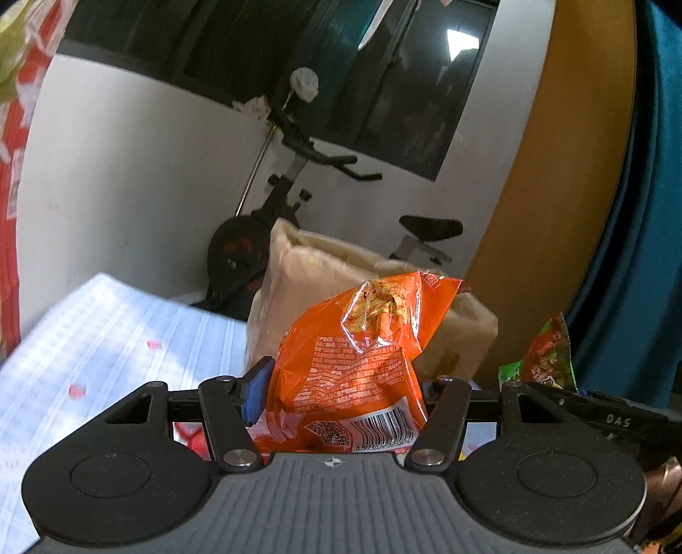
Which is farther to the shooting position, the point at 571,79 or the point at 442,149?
the point at 442,149

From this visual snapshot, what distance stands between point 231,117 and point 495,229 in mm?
1241

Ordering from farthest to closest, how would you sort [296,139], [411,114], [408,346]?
[411,114], [296,139], [408,346]

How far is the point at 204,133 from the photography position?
3.874 ft

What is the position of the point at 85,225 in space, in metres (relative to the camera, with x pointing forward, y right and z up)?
(0.837, -0.898, 0.223)

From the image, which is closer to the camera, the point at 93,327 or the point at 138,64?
the point at 93,327

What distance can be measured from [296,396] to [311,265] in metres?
0.204

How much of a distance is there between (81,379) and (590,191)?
107.6cm

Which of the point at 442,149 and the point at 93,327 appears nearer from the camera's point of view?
the point at 93,327

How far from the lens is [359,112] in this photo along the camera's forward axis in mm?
1536

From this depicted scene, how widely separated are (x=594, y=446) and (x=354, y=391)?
7.8cm

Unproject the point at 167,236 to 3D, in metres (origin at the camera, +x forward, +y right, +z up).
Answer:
(1.244, -0.766, 0.231)

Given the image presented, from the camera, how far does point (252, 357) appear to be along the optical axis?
1.092 ft

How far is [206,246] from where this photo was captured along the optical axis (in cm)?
149.7

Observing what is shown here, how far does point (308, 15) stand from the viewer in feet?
4.818

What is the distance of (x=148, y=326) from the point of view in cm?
44.4

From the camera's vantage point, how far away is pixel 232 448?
62 mm

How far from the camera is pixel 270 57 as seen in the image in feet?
4.641

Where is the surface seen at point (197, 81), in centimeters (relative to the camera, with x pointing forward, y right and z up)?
(110.1, -64.7, 92.9)

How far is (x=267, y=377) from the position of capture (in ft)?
0.399

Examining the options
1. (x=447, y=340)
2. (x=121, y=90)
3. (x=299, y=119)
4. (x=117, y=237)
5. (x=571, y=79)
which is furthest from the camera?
(x=299, y=119)

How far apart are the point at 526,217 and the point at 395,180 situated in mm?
770

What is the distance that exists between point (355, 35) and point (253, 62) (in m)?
0.689
